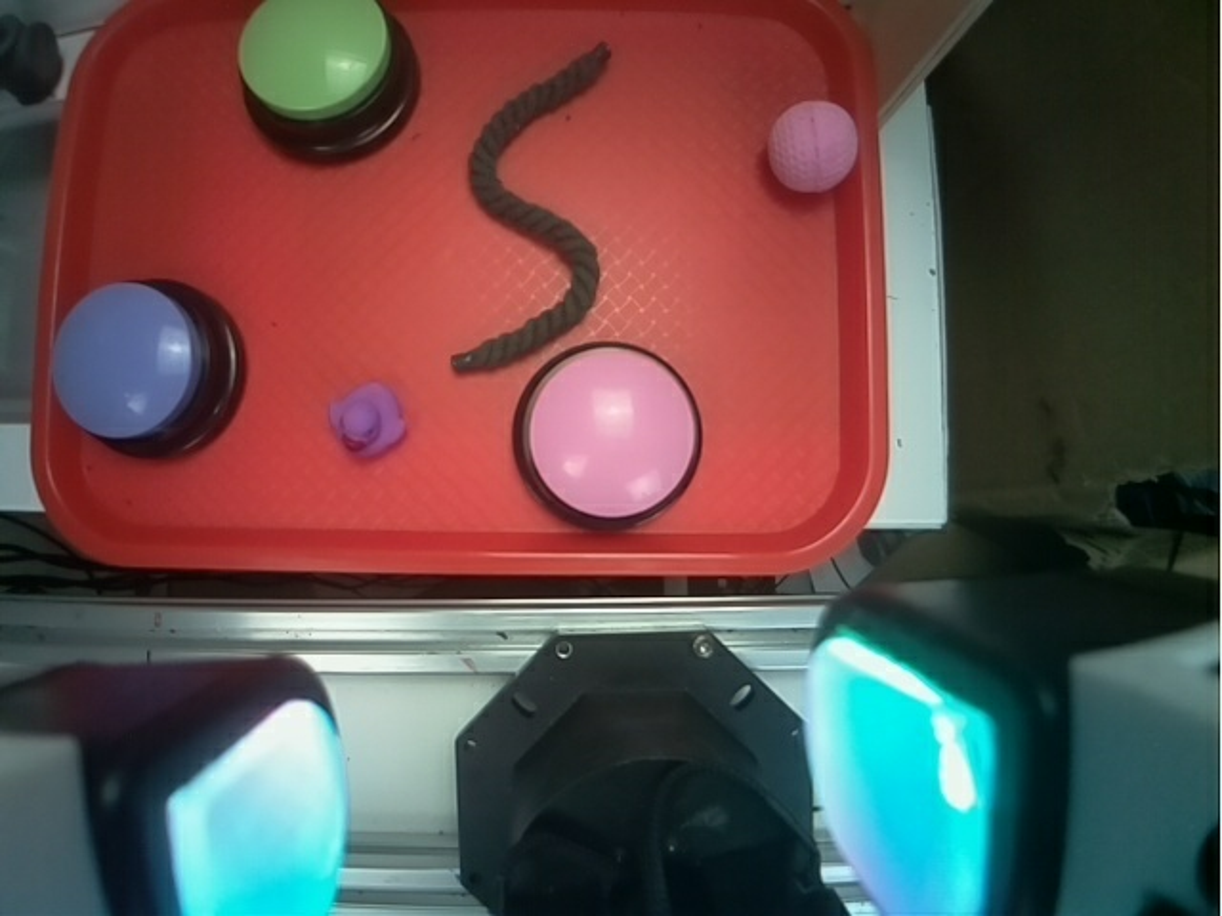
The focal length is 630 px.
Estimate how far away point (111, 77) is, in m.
0.30
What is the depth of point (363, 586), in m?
0.29
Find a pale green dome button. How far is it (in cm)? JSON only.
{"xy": [321, 67], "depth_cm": 26.7}
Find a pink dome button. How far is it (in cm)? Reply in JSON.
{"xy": [606, 432], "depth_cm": 26.4}
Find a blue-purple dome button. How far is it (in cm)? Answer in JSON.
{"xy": [136, 363], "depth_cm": 26.6}
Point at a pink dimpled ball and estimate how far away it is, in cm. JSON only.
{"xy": [816, 144], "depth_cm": 27.4}
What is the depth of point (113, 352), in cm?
26.5
